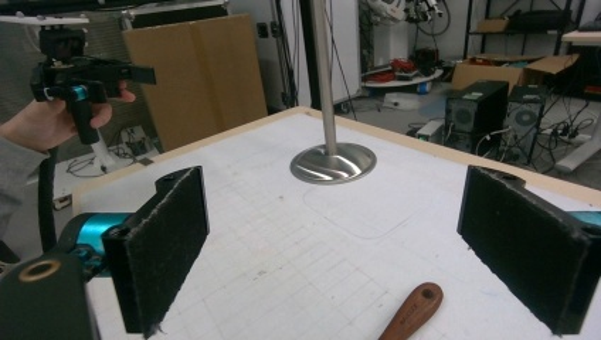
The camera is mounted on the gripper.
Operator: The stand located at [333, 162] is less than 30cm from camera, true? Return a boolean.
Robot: false
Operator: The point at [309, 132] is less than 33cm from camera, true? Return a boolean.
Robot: false
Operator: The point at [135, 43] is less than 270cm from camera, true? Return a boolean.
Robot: true
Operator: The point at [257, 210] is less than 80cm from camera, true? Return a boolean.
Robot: true
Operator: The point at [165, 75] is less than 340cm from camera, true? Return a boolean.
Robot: true
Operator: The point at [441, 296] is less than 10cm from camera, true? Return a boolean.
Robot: false
